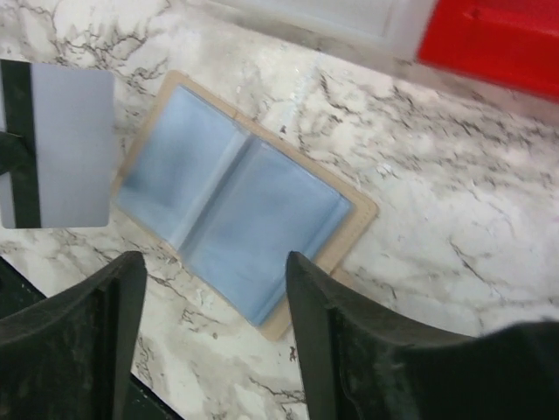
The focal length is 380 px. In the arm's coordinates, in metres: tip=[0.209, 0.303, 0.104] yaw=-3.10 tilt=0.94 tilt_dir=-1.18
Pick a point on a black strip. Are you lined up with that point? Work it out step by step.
Black strip: pixel (16, 72)
Where the gripper would land if lowered straight down: (277, 243)
Gap right in the image ≈ -0.084 m
Gap up in the image ≈ 0.080 m
Image right, in the arm's axes = (cos(yaw), sin(yaw)) = (cos(-3.10), sin(-3.10)) = (-0.999, -0.042)
Image up, in the arm's axes = (-sin(yaw), cos(yaw)) = (0.042, -0.999)
Move = gap right * image right + gap up * image up = -0.084 * (-0.999, -0.042) + 0.080 * (0.042, -0.999) = (0.087, -0.076) m
New position = tip + move = (0.209, 0.303) + (0.087, -0.076) = (0.296, 0.227) m
Distance to move = sqrt(0.087^2 + (-0.076)^2) = 0.116 m
Lined up (within 0.02 m)? 0.116 >= 0.02, so no
